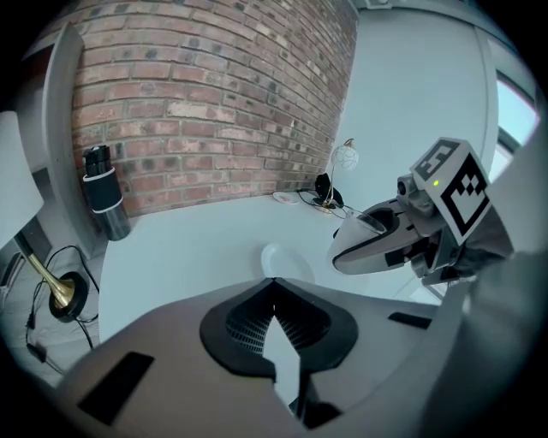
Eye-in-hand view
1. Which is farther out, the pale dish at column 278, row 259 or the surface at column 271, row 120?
The surface at column 271, row 120, by depth.
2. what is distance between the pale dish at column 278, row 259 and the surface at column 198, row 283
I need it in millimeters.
That's roughly 200 mm.
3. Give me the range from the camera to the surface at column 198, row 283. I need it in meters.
0.228 m or so.
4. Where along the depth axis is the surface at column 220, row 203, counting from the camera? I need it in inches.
About 21.0 in from the camera.
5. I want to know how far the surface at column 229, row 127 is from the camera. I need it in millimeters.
I'd say 406 mm.
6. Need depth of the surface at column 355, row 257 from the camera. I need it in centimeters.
It's 11.9 cm away.
